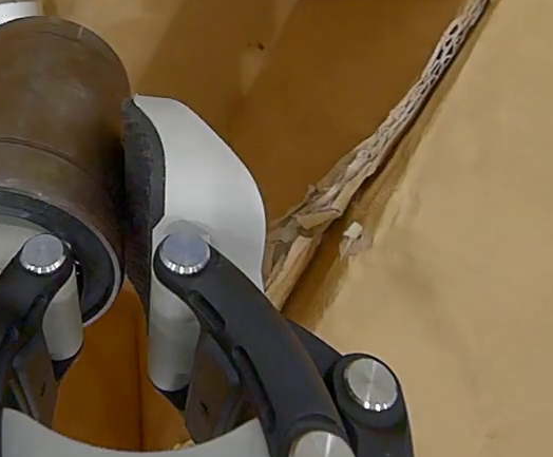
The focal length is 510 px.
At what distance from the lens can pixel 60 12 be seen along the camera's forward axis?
0.243m

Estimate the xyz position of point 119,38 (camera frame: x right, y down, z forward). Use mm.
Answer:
(-88, -100, 258)

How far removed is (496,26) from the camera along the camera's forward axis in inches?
5.99

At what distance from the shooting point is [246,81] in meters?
0.289

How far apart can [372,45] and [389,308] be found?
0.299 ft

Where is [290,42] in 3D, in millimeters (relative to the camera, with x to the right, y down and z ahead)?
(5, -94, 264)

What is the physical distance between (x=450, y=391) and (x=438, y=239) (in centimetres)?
5.5

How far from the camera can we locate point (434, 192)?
0.165m

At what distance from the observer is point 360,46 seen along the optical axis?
0.648 feet

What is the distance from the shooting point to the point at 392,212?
163 millimetres

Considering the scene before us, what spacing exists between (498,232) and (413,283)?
3.2cm

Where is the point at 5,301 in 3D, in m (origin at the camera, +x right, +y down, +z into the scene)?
(-0.043, 0.013, 0.077)

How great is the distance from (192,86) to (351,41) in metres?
0.111

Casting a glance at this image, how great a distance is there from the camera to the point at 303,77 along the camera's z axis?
23.3cm

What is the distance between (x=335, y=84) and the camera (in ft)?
0.665

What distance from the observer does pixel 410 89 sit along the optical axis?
15.9cm

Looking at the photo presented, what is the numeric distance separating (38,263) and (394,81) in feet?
0.417
